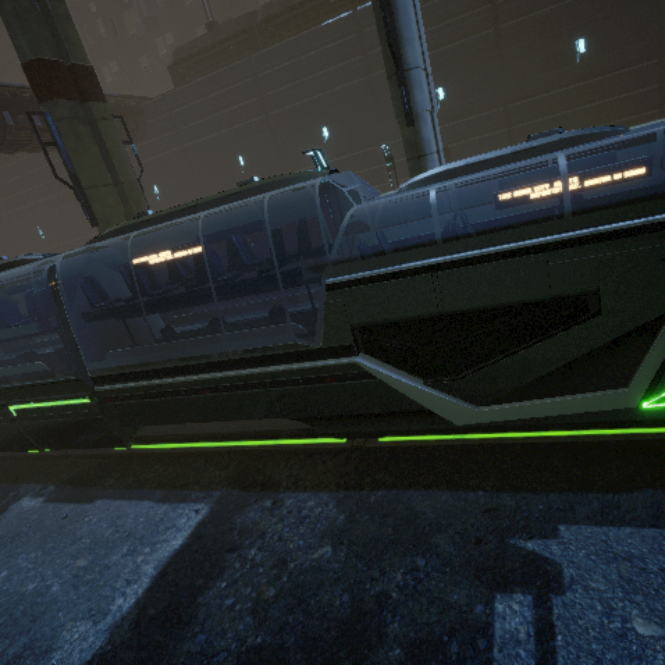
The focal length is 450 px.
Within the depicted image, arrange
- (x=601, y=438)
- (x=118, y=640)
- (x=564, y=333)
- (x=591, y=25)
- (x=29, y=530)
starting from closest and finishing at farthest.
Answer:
(x=564, y=333)
(x=118, y=640)
(x=601, y=438)
(x=29, y=530)
(x=591, y=25)

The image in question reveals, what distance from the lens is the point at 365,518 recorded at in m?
8.18

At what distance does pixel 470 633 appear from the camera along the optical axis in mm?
5658

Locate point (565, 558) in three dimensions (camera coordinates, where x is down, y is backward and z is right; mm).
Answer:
(3291, -6273, 3389)

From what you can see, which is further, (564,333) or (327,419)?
(327,419)

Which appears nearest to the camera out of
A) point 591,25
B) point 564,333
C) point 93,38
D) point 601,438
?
point 564,333

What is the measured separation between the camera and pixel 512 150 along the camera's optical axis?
6.84m

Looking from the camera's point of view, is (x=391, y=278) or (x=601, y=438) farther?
(x=601, y=438)

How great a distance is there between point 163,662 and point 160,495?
185 inches

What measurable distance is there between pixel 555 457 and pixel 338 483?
4339 millimetres

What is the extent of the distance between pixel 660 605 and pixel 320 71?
24.9m

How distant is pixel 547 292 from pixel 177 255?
656 centimetres

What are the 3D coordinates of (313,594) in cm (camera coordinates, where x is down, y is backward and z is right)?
(415, -692, -29)

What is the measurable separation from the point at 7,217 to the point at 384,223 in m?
29.1

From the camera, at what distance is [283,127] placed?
2489 cm

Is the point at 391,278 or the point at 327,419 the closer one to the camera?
the point at 391,278

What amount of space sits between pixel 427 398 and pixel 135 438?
919 centimetres

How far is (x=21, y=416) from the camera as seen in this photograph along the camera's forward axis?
12.4 m

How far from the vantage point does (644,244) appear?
5767 millimetres

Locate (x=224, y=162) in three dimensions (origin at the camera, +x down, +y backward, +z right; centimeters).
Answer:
(-1005, -2690, -635)

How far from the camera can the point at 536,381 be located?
7027 millimetres

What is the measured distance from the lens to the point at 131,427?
11840mm

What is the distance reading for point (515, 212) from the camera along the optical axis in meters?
8.57
